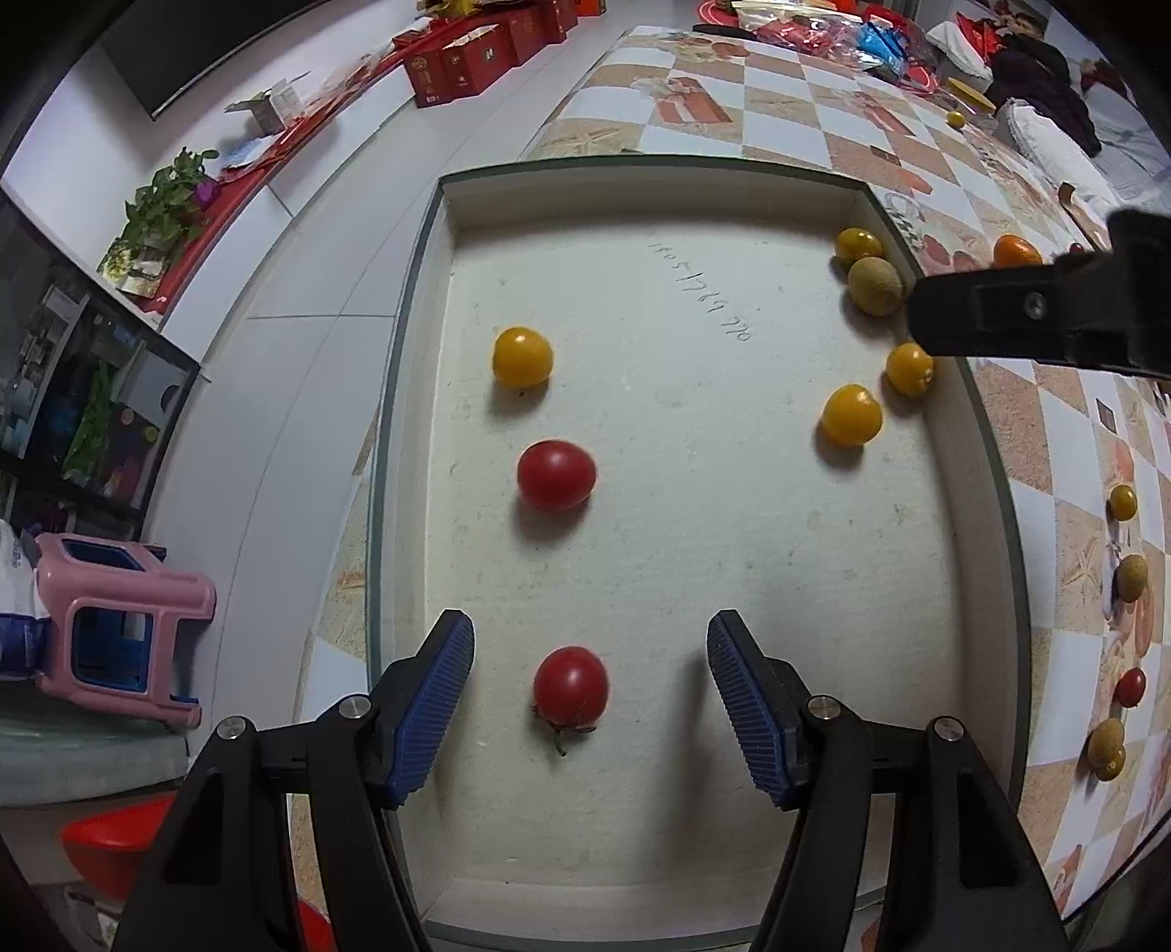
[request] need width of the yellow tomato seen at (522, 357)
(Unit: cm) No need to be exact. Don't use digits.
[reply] two centimetres
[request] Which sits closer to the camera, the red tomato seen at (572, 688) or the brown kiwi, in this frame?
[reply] the red tomato
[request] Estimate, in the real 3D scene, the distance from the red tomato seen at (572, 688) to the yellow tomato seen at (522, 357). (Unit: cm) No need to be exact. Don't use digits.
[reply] ten centimetres
